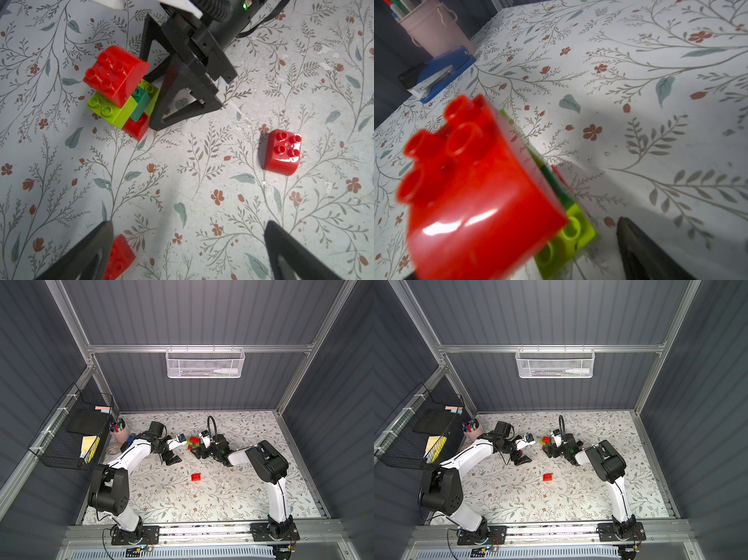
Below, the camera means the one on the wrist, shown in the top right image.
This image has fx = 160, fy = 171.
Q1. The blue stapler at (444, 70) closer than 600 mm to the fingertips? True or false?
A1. True

